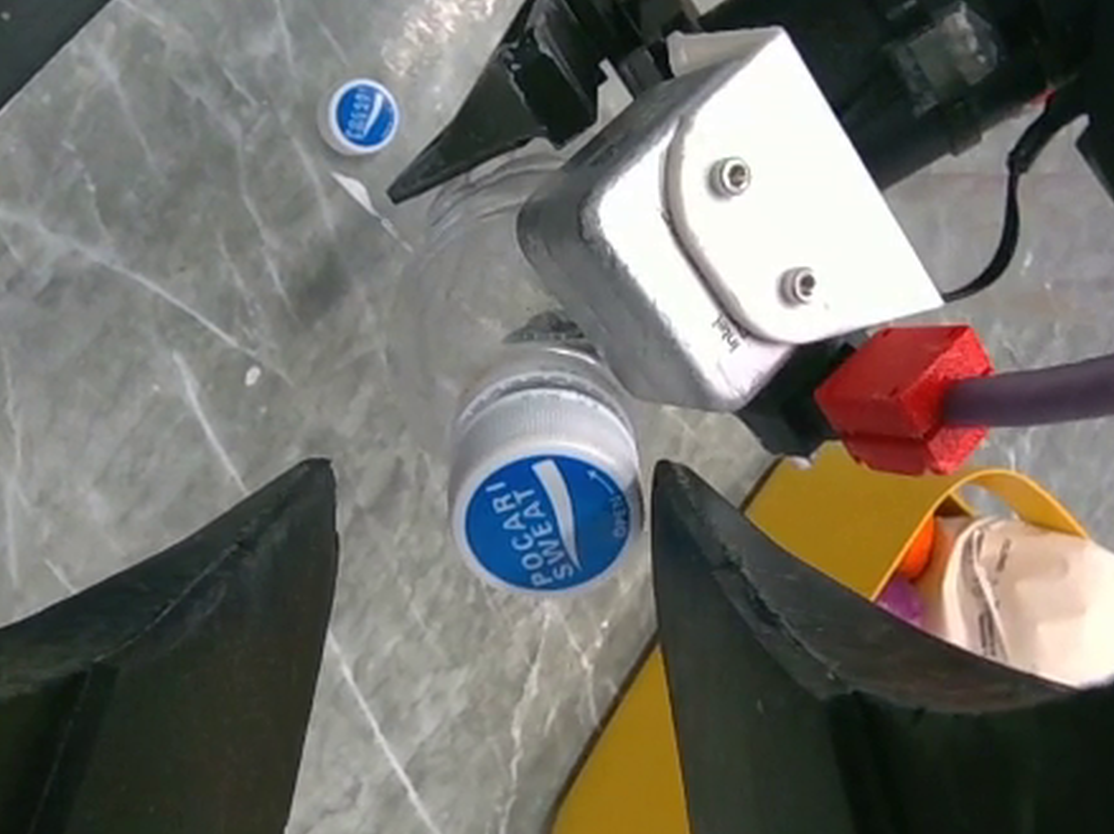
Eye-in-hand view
Which direction, left or right as seen in the image, should the blue-topped white cap near (362, 113) be nudged to get it farther from the bottle cap near (543, 456)? Format: JSON
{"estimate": "left"}
If the blue-topped white cap near (362, 113) slid into the bottle cap near (543, 456), which way would the bottle cap near (543, 456) get knocked from the camera's view, right or left? Format: JSON
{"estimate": "right"}
